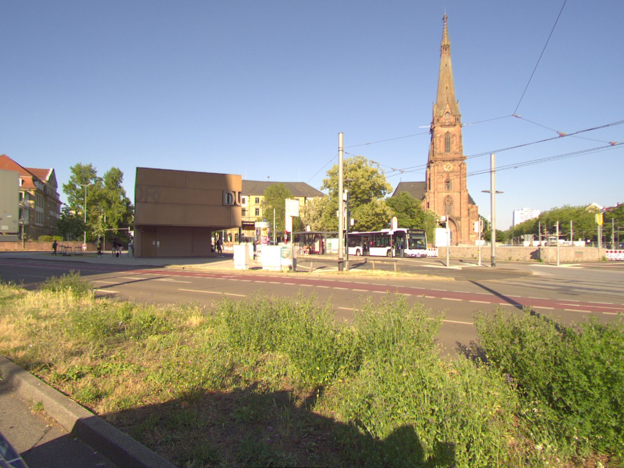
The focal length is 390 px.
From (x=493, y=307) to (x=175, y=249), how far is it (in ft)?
104

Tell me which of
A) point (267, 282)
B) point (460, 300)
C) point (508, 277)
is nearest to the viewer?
point (460, 300)

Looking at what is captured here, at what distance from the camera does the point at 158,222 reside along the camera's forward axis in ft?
106

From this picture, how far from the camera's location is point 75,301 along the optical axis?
9075mm

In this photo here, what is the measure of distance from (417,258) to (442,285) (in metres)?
23.8

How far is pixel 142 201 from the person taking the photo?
1255 inches

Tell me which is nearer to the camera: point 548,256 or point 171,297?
point 171,297

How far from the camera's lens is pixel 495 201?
1006 inches

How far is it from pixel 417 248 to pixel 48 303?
33.0 meters

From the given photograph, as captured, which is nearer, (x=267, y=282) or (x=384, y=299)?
(x=384, y=299)

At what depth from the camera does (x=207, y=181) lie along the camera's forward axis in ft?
112

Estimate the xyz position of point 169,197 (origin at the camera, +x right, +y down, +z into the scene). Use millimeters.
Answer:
(-12287, -3021, 32794)

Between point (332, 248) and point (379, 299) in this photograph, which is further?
point (332, 248)

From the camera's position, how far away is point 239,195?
35.9 m

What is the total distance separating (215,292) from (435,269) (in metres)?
18.2

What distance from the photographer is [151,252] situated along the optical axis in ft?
116

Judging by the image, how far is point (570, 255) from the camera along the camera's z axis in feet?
120

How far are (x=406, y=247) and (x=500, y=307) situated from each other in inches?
1100

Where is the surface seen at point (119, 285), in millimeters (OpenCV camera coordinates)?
(-7240, 1885, 14208)

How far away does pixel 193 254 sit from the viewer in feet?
123

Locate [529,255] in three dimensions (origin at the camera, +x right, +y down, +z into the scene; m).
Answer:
(20.08, 1.96, 37.35)

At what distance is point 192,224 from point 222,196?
367 centimetres

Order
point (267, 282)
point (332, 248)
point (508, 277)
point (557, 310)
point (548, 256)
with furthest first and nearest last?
1. point (332, 248)
2. point (548, 256)
3. point (508, 277)
4. point (267, 282)
5. point (557, 310)
